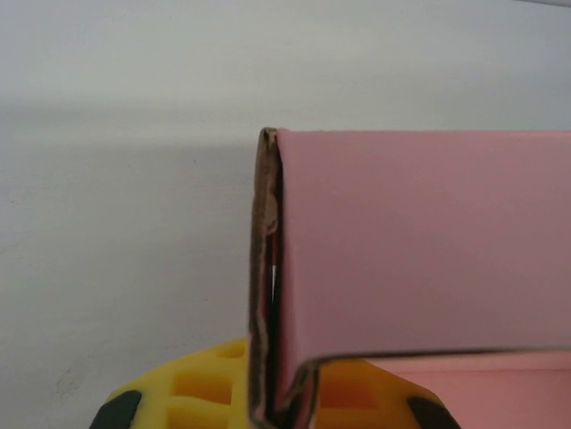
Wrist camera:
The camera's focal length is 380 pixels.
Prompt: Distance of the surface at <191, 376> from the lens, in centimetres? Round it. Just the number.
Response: 7

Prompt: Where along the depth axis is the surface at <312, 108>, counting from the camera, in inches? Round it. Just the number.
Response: 12

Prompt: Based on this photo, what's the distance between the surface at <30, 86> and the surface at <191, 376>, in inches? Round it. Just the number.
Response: 10

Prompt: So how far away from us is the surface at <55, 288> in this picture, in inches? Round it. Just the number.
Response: 8

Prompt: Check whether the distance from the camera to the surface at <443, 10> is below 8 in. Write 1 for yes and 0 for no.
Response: 0

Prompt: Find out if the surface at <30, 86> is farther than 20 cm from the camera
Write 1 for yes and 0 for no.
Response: 1

